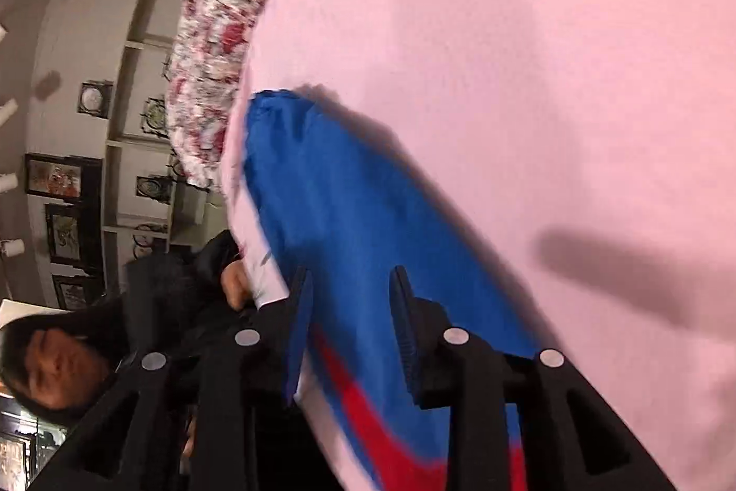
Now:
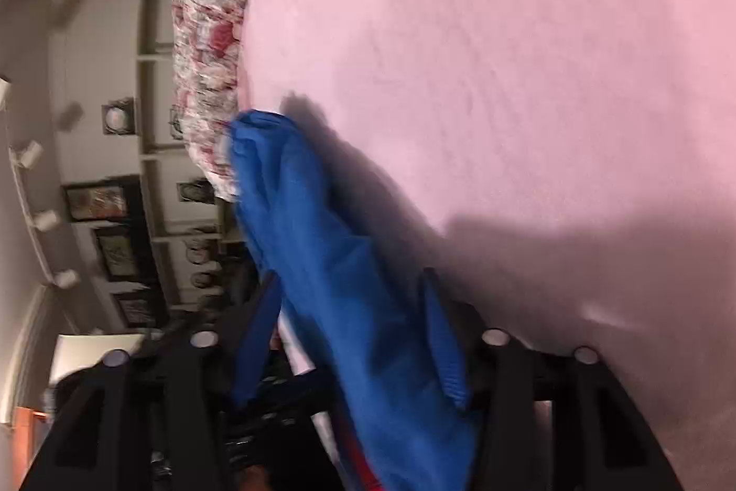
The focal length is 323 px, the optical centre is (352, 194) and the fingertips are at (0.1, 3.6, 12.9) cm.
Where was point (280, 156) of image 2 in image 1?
[303, 119]
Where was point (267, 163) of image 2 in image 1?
[290, 124]
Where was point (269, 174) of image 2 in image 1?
[292, 132]
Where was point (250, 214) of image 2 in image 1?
[260, 175]
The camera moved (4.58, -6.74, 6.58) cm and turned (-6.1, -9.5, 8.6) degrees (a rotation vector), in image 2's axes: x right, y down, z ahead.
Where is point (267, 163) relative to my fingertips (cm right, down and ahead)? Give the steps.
In image 1: (290, 124)
Lens distortion: small
With the camera's turn undone = (290, 124) rotated by (6.1, 9.5, -8.6) degrees = (331, 95)
Disparity in y = 95 - 163 = -68 px
Pixels from centre = 95 - 194 = -99 px
Depth = (focal length * move down - pixels from centre * move ahead) / disparity = (323 * (-6.74) - (-99) * 6.58) / (-68) = (-2177.02 - (-651.42)) / (-68) = -1525.6 / (-68) = 22.4 cm
Right of the camera ~ -6.1 cm
Down from the camera ~ -2.2 cm
Offset = (right, down, depth) - fingertips = (-6.1, -2.2, 22.4) - (0.1, 3.6, 12.9) = (-6.2, -5.8, 9.5) cm
Is that point where the fingertips would close? no
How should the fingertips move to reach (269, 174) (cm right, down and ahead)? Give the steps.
In image 1: (292, 132)
Lens distortion: small
With the camera's turn undone = (292, 132) rotated by (6.1, 9.5, -8.6) degrees = (334, 103)
Disparity in y = 103 - 174 = -71 px
Pixels from centre = 103 - 194 = -91 px
Depth = (focal length * move down - pixels from centre * move ahead) / disparity = (323 * (-6.74) - (-91) * 6.58) / (-71) = (-2177.02 - (-598.78)) / (-71) = -1578.24 / (-71) = 22.2 cm
Right of the camera ~ -5.9 cm
Down from the camera ~ -1.4 cm
Offset = (right, down, depth) - fingertips = (-5.9, -1.4, 22.2) - (0.1, 3.6, 12.9) = (-6.0, -5.0, 9.3) cm
Is that point where the fingertips would close? no
